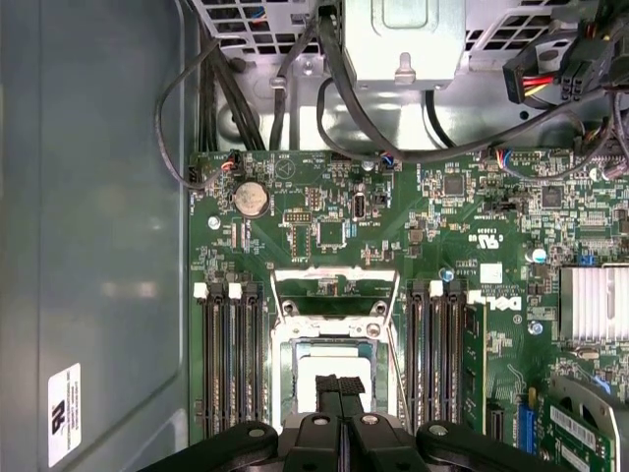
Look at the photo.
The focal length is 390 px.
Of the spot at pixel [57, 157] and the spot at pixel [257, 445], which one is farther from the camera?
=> spot at pixel [57, 157]
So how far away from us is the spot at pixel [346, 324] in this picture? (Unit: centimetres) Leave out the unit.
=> 23.0
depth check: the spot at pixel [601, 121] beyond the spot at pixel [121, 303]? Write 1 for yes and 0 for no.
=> 1
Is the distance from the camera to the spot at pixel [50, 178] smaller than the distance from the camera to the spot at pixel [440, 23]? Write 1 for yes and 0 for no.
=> 1
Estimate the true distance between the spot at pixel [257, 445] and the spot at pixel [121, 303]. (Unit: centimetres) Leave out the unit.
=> 10.4
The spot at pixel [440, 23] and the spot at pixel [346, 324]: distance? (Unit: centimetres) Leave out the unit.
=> 15.9
